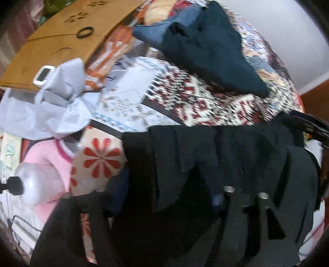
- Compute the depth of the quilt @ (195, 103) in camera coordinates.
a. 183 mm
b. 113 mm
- a.
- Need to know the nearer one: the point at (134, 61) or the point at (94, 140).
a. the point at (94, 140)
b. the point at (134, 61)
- a.
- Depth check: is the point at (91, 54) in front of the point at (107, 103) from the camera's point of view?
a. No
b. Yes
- a.
